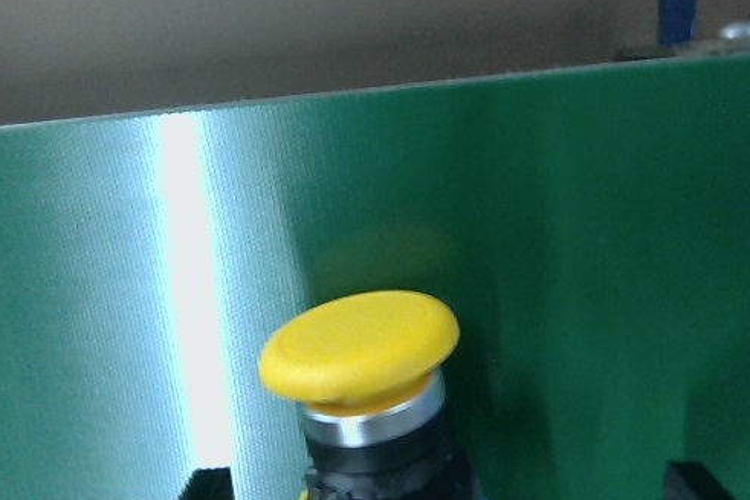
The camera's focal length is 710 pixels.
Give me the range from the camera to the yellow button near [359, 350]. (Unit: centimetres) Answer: 13.2
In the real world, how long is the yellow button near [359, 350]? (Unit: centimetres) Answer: 3.9
